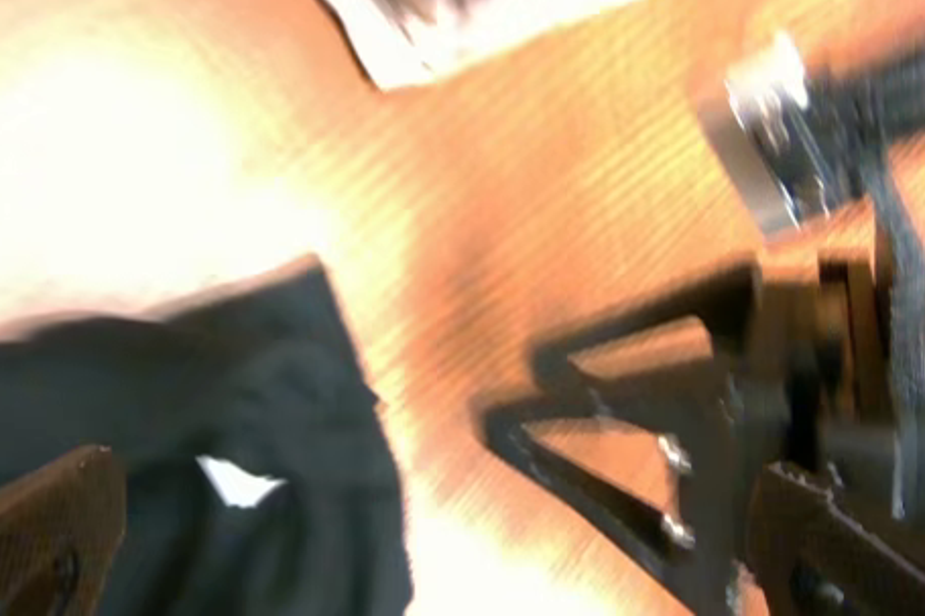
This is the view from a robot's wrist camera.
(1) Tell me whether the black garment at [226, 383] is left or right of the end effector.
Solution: left
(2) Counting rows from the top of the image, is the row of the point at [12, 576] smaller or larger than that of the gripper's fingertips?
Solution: larger
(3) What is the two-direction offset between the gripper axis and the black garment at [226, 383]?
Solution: 9.5cm to the left, then 11.1cm down
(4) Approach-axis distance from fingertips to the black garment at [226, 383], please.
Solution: 16.8cm
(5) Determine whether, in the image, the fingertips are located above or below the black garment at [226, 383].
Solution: below
